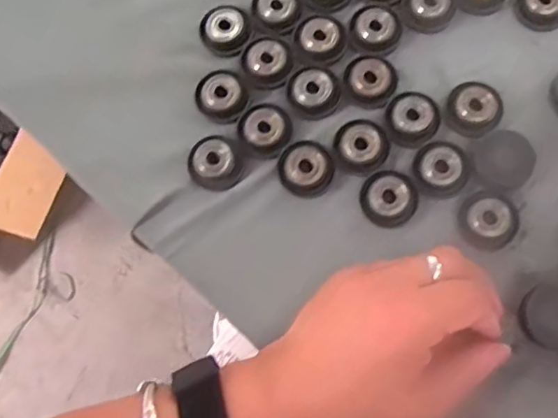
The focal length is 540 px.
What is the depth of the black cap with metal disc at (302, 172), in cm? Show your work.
Edge pixels: (277, 169), (335, 169)
Actual span ≈ 3.2 cm
Span in the image = 335 − 277 = 58 px
Depth = focal length × actual span ÷ span in the image = 540 × 3.2 ÷ 58 = 29.8 cm
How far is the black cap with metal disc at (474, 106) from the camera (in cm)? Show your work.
Edge pixels: (445, 109), (503, 109)
Actual span ≈ 3.3 cm
Span in the image = 503 − 445 = 58 px
Depth = focal length × actual span ÷ span in the image = 540 × 3.3 ÷ 58 = 30.7 cm
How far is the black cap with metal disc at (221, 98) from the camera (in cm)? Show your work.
Edge pixels: (194, 96), (248, 96)
Actual span ≈ 3.1 cm
Span in the image = 248 − 194 = 54 px
Depth = focal length × actual span ÷ span in the image = 540 × 3.1 ÷ 54 = 31.0 cm
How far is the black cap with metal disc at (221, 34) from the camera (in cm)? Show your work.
Edge pixels: (199, 30), (250, 30)
Actual span ≈ 3.1 cm
Span in the image = 250 − 199 = 51 px
Depth = focal length × actual span ÷ span in the image = 540 × 3.1 ÷ 51 = 32.8 cm
